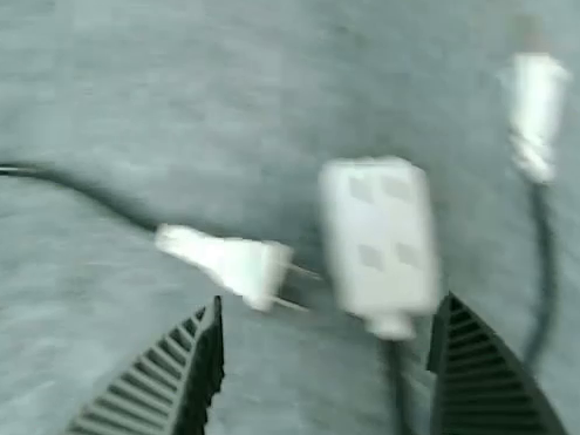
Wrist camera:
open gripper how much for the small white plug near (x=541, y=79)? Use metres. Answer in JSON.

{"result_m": 0.016}

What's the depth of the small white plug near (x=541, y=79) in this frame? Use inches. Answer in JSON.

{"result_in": 6.8}

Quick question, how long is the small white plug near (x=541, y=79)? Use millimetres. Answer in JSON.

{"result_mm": 41}

